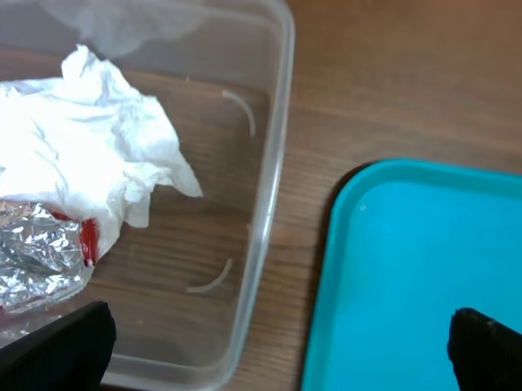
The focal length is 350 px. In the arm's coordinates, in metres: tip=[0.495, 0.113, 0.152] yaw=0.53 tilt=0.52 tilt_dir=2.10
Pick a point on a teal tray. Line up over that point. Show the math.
Teal tray: at (454, 238)
Going straight down, the gripper lands at: (280, 258)
Error right in the image ≈ 0.124 m
Error up in the image ≈ 0.016 m
Image right, in the arm's axes = (cos(yaw), sin(yaw)) = (cos(0.53), sin(0.53)) = (0.863, 0.506)
Image up, in the arm's axes = (-sin(yaw), cos(yaw)) = (-0.506, 0.863)
Move = error right × image right + error up × image up = 0.124 × (0.863, 0.506) + 0.016 × (-0.506, 0.863) = (0.099, 0.077) m
New position = tip + move = (0.495, 0.113) + (0.099, 0.077) = (0.594, 0.190) m
Distance to move = √(0.099² + 0.077²) = 0.125 m
Lined up before the move (within 0.02 m)? 0.125 ≥ 0.02, so no
